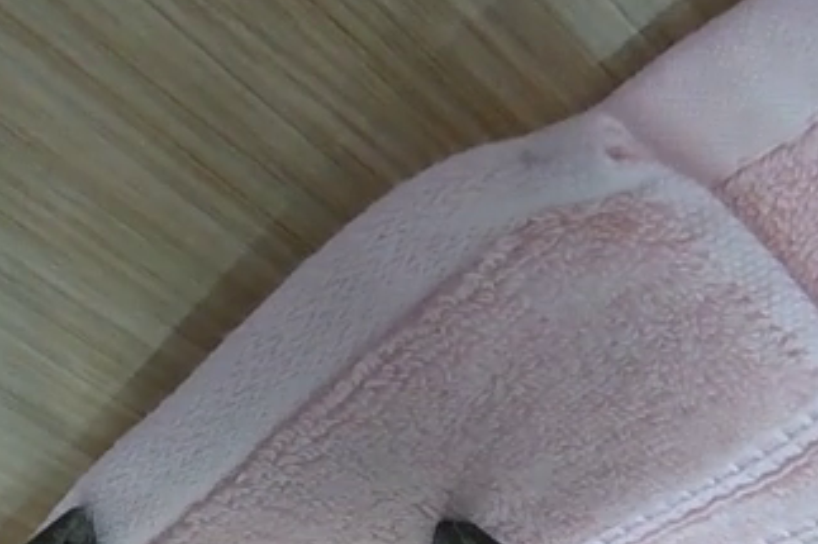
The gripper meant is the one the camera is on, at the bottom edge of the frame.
Would you need to slide right to line up with the large plain salmon-pink terry towel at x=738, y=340? Write 1 for yes and 0 for no.

1

Along the gripper's pointing direction, would the large plain salmon-pink terry towel lie beyond a 2 cm advance? Write 1 for yes and 0 for no.

0

